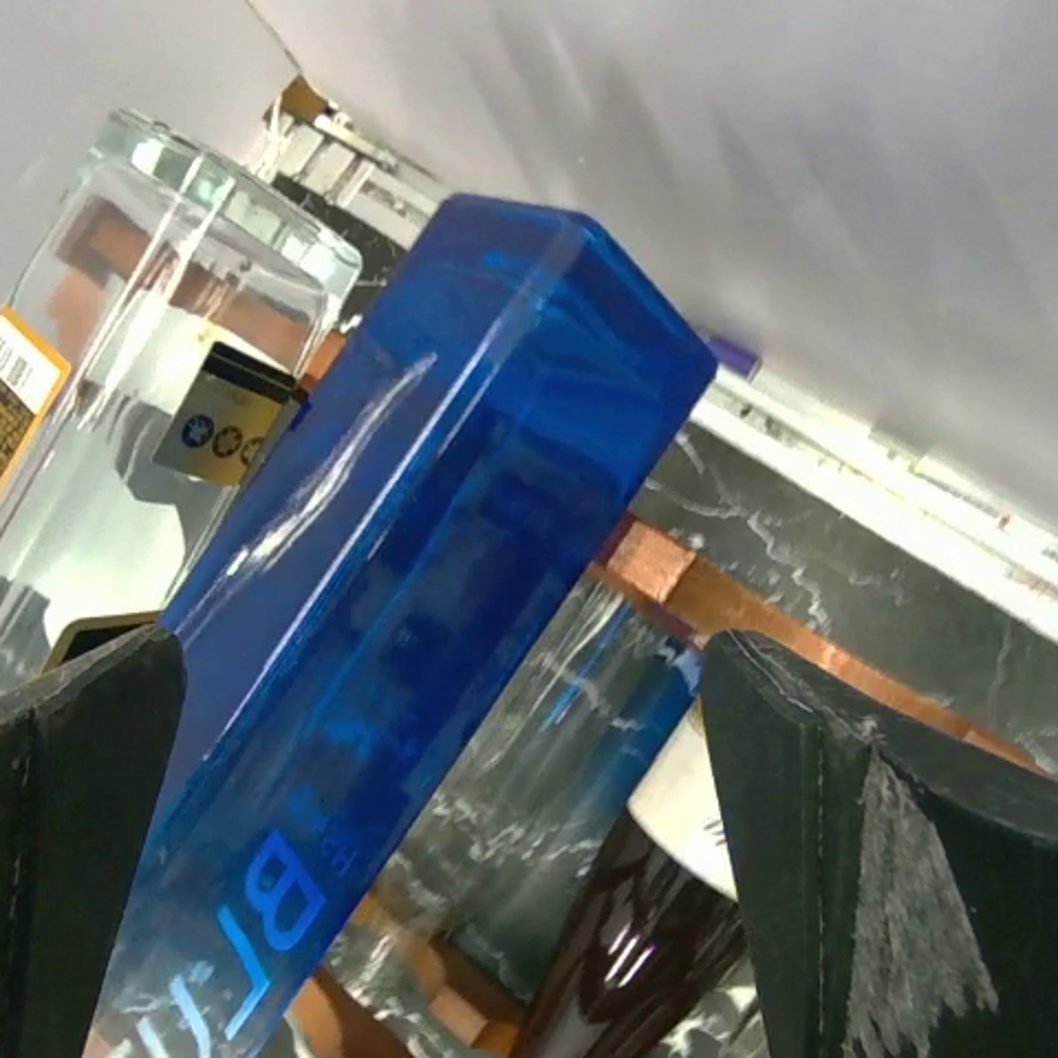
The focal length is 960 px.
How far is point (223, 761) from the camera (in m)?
0.199
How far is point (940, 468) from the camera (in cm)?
47.2
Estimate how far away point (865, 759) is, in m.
0.091
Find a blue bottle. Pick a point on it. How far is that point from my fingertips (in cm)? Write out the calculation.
Where the fingertips would meet: pixel (442, 652), depth ≈ 14.9 cm
Blue bottle: pixel (424, 519), depth ≈ 20.0 cm
Ahead = object depth - fingertip depth = 20.0 - 14.9 = 5.1 cm
Right of the fingertips ≈ -0.7 cm
Down from the fingertips ≈ -2.2 cm
Total distance = √(ahead² + right² + down²) = √(5.1² + (-0.7)² + (-2.2)²) = 5.6 cm
